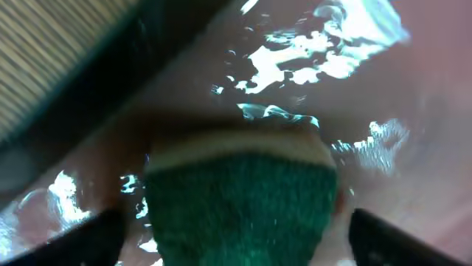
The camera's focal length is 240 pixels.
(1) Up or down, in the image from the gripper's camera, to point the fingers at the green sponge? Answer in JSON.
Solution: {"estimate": "up"}
